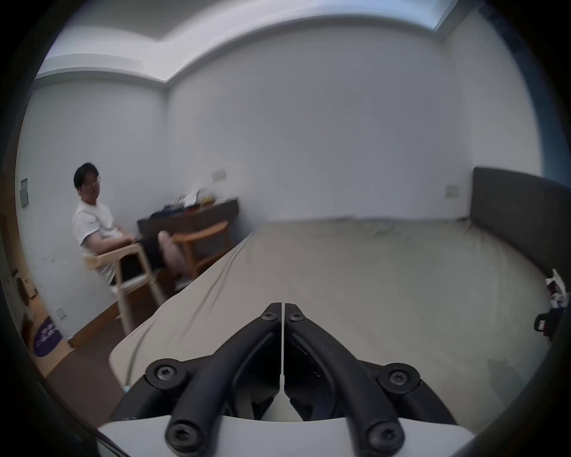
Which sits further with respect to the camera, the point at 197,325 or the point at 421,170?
the point at 421,170

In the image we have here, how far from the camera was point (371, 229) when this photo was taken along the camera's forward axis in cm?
109.6

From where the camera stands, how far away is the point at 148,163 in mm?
1381

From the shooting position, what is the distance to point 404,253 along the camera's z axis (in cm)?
73.0

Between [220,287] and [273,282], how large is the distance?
0.229 meters

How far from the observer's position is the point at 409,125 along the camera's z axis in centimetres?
94.5

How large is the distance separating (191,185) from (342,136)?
1.592 metres

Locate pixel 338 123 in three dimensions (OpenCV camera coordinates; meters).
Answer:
(0.414, -0.829, 1.114)

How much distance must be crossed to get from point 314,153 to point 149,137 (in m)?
1.833

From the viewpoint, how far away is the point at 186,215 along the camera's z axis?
107.4 cm

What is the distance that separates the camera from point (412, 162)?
1.048 meters

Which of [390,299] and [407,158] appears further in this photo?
[407,158]

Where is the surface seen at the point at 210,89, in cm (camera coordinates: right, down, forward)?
(-77.5, -144.1, 122.7)

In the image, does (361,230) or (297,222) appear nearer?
(361,230)

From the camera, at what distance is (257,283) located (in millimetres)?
671

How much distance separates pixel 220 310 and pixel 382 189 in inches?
53.26

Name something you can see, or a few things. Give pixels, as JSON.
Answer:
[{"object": "dark headboard", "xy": [518, 216]}, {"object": "person", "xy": [92, 221]}]

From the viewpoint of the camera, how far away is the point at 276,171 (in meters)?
1.380
